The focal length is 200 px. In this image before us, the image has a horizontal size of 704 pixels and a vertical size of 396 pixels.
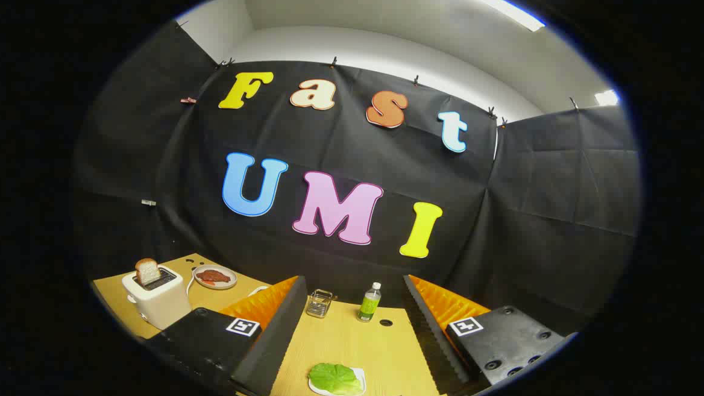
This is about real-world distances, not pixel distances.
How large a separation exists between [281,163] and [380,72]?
77.4 cm

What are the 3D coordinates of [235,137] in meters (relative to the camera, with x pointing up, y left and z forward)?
(0.355, 0.593, 0.839)

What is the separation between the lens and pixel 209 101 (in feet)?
2.73

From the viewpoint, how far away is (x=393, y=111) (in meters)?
0.87

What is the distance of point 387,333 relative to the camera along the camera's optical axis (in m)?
0.57

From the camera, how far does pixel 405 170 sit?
34.21 inches

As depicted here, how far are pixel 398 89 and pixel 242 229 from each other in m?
1.13

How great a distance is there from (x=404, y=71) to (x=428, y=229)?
1022mm

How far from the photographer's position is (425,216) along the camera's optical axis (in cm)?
87.0

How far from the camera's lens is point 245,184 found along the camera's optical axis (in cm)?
83.5

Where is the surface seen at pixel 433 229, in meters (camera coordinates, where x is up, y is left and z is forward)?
(-0.173, -0.385, 0.868)

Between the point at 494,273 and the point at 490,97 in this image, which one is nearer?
the point at 494,273

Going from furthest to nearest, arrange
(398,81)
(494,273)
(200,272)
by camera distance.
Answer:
1. (398,81)
2. (494,273)
3. (200,272)

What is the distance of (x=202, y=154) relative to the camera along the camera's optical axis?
826 mm

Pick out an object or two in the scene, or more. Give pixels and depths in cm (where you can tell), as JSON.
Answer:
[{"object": "small white tray", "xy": [360, 375]}, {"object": "toaster", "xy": [157, 298]}, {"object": "plate", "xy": [214, 276], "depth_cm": 64.2}, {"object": "table", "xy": [360, 343], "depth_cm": 48.6}]

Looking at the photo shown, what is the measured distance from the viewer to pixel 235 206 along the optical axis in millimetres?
829

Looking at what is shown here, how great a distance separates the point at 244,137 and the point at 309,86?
0.45 metres
